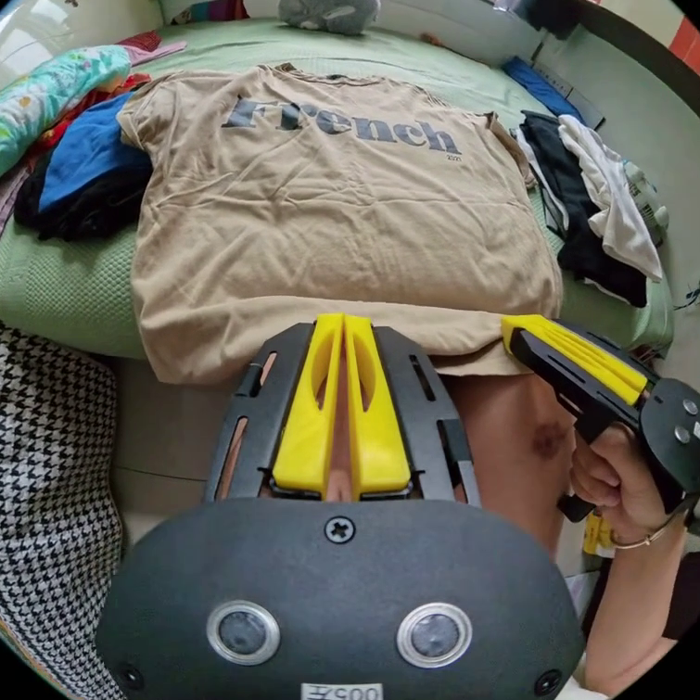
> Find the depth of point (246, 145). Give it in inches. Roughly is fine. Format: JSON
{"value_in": 10}
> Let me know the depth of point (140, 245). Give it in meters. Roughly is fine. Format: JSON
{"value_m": 0.20}
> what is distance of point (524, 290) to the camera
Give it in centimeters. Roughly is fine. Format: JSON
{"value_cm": 30}
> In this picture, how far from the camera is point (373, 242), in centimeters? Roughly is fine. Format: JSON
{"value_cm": 27}
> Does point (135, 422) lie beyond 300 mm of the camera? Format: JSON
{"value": true}
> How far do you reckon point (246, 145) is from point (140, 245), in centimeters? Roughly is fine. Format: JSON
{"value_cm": 19}
